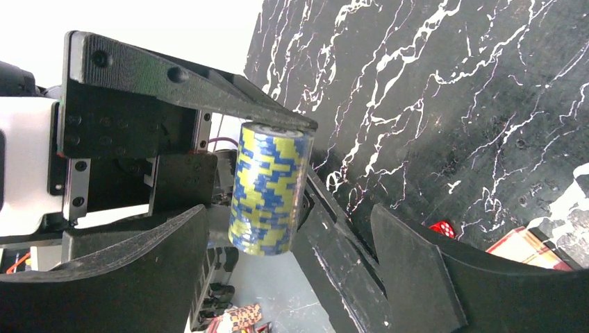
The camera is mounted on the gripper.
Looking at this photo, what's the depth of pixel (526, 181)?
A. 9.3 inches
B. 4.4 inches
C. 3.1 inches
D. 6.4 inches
A. 9.3 inches
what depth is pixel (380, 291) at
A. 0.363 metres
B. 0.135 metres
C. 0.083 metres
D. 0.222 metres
A. 0.363 metres
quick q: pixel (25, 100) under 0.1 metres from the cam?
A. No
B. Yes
A. No
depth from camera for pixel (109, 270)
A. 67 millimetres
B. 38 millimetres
A. 67 millimetres
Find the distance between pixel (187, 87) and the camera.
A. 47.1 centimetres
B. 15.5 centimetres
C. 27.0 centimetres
B. 15.5 centimetres
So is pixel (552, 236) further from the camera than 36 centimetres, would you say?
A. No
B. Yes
A. No
